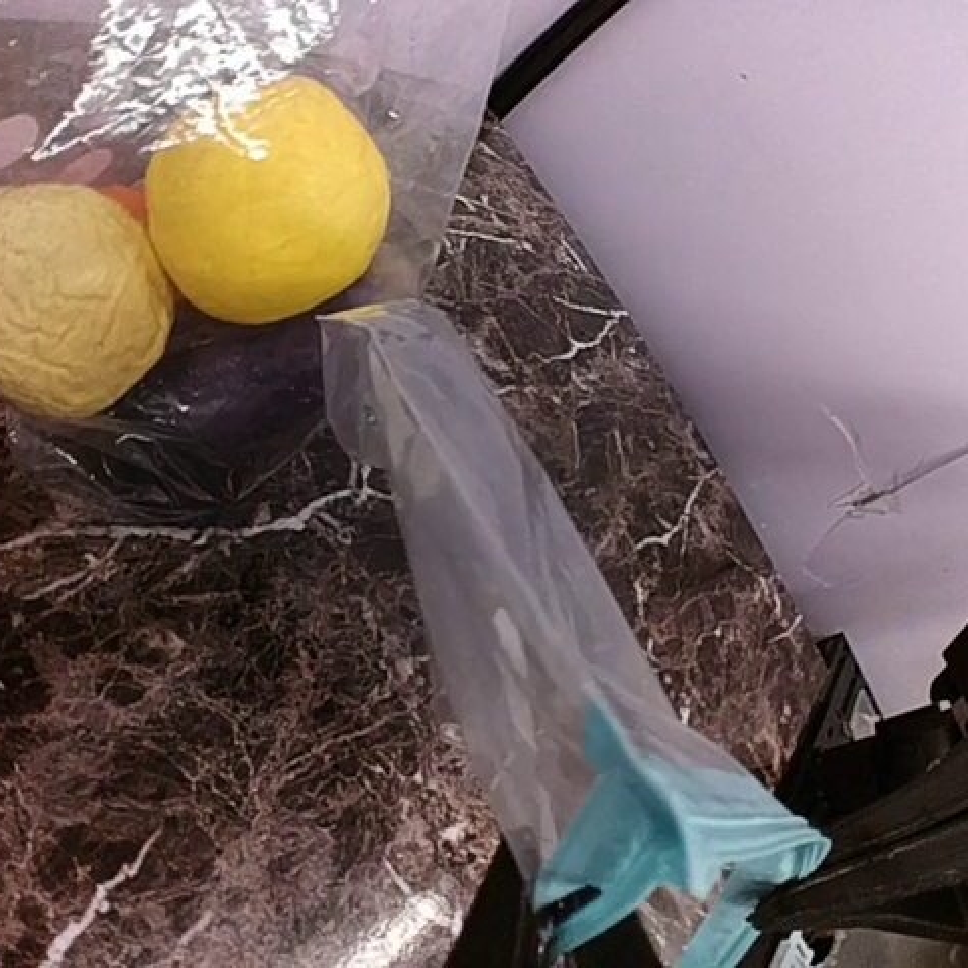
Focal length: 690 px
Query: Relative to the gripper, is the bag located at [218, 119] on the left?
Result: yes
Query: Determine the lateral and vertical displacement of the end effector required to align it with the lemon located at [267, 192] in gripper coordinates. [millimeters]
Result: 74 millimeters to the left; 92 millimeters up
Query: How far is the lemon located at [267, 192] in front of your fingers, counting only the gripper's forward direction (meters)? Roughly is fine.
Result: 0.12 meters
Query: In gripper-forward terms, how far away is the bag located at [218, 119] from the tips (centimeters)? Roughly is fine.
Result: 12 centimeters
